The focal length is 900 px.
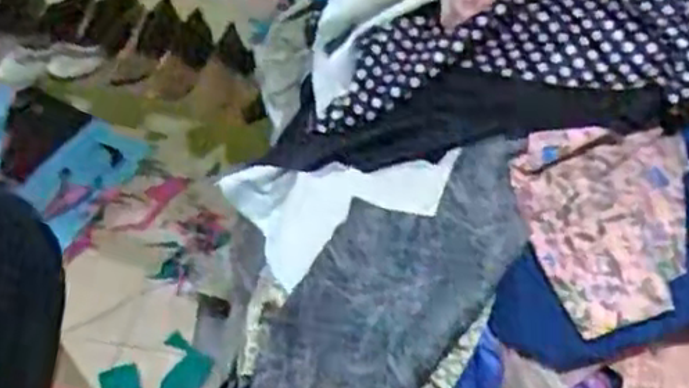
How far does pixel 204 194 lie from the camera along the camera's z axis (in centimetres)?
185.2

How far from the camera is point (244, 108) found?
1.827 metres

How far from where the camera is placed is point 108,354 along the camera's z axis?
161.1 cm

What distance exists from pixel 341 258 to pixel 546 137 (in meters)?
0.248

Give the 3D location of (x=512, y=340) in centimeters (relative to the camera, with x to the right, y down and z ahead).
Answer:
(16.5, 14.4, 88.8)

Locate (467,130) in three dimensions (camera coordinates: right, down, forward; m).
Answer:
(0.133, -0.068, 0.966)

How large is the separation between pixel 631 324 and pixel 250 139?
3.830 ft

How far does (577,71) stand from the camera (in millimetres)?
957

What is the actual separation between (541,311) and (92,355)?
99.5 cm

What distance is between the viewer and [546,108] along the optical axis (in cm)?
95.4

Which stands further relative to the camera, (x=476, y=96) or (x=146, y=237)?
(x=146, y=237)

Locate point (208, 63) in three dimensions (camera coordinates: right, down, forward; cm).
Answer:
(-27.1, -26.2, 179.5)

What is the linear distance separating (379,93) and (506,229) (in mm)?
214

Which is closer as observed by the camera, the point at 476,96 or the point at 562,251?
the point at 562,251

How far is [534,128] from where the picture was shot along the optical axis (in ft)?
3.120

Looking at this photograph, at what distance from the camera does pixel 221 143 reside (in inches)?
76.82

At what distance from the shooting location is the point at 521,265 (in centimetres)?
88.3

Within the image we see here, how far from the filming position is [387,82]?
1006mm

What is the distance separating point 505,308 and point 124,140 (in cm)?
124.0

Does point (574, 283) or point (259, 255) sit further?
point (259, 255)

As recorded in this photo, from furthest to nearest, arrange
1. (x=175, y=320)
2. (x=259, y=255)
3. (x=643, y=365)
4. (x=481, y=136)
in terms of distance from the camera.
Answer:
1. (x=175, y=320)
2. (x=259, y=255)
3. (x=481, y=136)
4. (x=643, y=365)

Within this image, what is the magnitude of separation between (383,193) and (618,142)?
0.833 ft

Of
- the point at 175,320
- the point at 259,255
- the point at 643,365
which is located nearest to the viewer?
the point at 643,365
